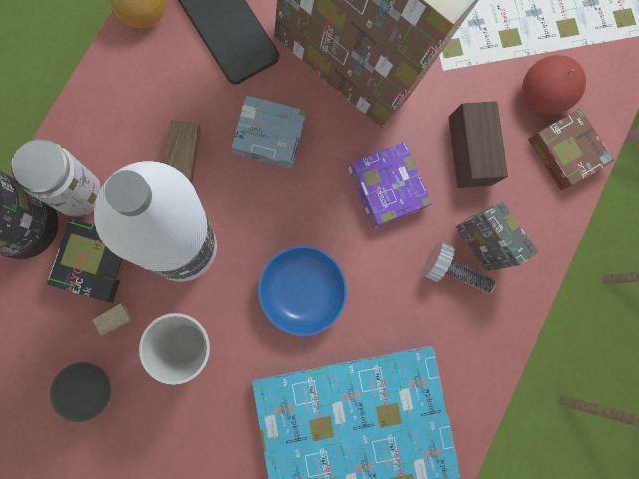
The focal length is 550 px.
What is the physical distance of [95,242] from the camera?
25.40 inches

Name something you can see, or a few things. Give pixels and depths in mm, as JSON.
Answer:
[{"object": "block", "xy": [112, 319], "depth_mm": 643}, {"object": "jar", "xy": [55, 177], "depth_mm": 545}, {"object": "box", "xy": [389, 185], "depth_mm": 699}, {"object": "bolt", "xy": [454, 269], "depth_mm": 690}]

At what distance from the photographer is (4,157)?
154.4 cm

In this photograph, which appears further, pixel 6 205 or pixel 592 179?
pixel 592 179

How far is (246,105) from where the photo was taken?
2.264 feet

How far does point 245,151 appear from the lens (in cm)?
68.4

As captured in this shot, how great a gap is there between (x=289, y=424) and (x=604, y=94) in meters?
0.60

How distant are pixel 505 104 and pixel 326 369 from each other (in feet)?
1.39

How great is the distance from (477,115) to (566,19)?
226 millimetres

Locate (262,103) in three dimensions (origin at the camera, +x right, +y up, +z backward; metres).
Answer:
(-0.073, 0.171, -0.693)

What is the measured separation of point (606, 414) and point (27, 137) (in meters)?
1.73

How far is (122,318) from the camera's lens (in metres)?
0.65

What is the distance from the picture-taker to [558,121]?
0.74 m

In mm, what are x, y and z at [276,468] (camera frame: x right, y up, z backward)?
(-51, -266, -642)

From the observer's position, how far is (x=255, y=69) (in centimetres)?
72.0

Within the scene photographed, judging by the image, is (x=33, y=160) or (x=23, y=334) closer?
(x=33, y=160)

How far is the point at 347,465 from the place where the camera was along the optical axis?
65.3 cm
